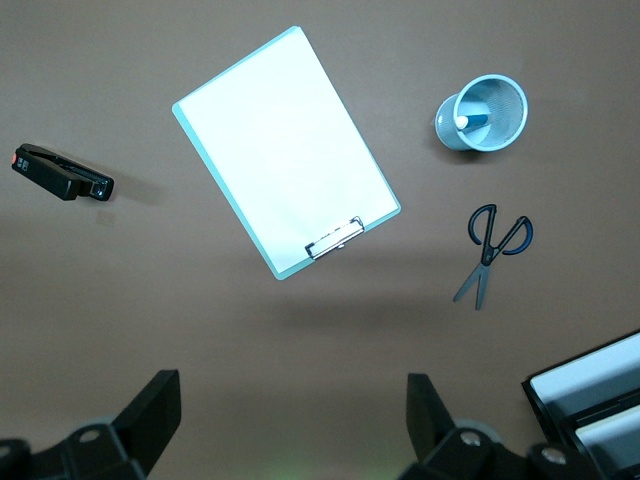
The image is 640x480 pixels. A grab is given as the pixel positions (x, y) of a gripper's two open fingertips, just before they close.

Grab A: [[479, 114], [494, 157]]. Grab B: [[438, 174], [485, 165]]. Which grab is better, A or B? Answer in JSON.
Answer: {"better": "A", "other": "misses"}

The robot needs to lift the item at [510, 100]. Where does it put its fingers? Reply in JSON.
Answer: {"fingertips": [[434, 114], [477, 119]]}

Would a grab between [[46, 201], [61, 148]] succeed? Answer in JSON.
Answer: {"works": true}

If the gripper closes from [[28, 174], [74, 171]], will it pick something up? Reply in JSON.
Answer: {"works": false, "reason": "too_narrow"}

